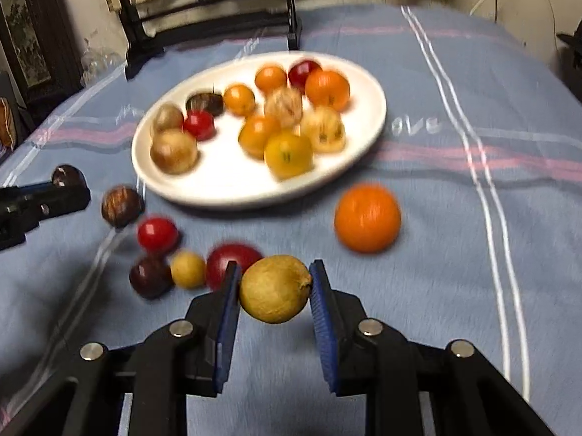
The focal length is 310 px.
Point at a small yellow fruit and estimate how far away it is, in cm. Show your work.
Position in the image: (187, 268)
Opposite edges: (187, 250), (187, 289)
Size in the image = 289 - 250 = 39 px
Real size ≈ 2.6 cm
Distance = focal length × real size / size in the image = 310 × 2.6 / 39 = 20.7 cm
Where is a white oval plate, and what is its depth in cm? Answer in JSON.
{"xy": [226, 178], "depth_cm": 26.5}
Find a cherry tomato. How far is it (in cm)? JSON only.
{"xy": [157, 232], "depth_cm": 21.3}
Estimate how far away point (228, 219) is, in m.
0.235
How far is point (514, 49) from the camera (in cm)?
36.6
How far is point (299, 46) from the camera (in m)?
0.480
